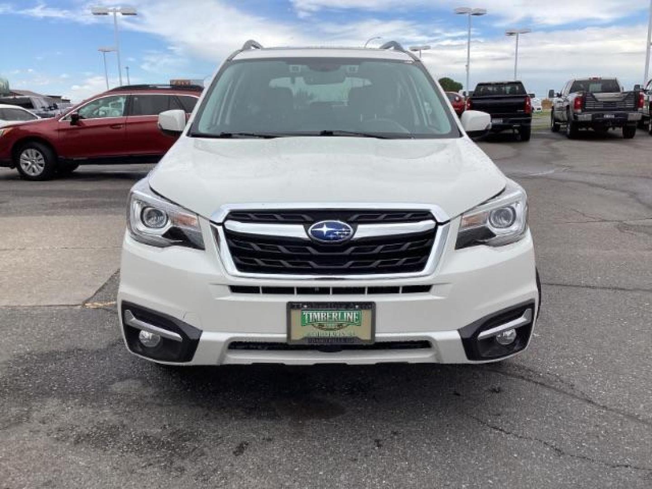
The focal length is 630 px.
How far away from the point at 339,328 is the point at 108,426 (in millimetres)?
1277

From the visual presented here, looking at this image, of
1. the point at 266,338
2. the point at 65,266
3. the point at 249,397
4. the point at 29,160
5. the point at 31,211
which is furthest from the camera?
the point at 29,160

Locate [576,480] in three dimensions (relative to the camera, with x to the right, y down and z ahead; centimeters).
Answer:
(104, 98, 263)

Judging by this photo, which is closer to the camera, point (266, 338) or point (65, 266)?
point (266, 338)

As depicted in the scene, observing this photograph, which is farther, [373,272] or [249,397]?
[249,397]

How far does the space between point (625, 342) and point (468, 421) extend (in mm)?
1573

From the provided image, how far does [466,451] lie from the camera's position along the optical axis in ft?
9.37

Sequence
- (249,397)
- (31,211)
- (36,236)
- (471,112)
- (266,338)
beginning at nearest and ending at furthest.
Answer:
1. (266,338)
2. (249,397)
3. (471,112)
4. (36,236)
5. (31,211)

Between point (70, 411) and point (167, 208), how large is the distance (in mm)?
1206

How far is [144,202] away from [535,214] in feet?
21.7

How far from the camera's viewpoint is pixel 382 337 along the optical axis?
2742 millimetres

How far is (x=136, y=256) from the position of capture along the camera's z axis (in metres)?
2.91

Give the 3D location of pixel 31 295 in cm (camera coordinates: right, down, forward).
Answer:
(-240, 42, 515)

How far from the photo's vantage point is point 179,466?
2.75 m

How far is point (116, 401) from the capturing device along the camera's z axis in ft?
10.9

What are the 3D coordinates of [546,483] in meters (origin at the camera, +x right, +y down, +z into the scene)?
(0.91, 0.99, 2.62)

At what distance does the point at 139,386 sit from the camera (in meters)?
3.49

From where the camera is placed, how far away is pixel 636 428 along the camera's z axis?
9.93 feet

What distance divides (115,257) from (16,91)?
1884 inches

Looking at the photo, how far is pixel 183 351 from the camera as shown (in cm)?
285

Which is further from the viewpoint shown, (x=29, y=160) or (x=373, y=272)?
(x=29, y=160)

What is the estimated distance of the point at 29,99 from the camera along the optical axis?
2802 cm

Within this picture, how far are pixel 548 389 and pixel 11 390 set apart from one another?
116 inches
